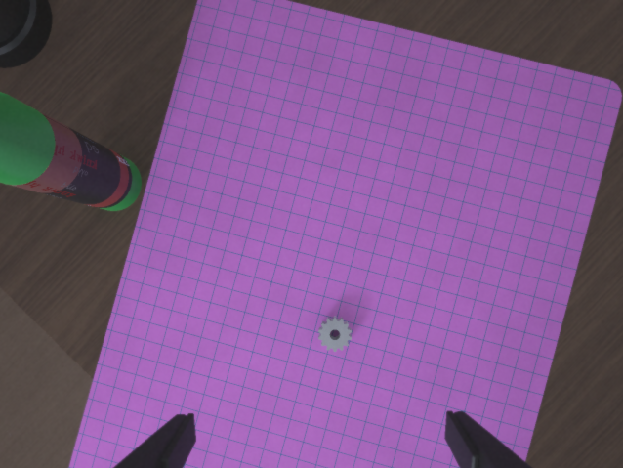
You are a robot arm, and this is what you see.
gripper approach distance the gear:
16.7 centimeters
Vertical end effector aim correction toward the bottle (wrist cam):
up
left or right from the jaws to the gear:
right
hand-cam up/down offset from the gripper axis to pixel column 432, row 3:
up 25.3 centimeters
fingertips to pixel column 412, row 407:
21.3 centimeters
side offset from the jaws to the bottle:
left 17.2 centimeters
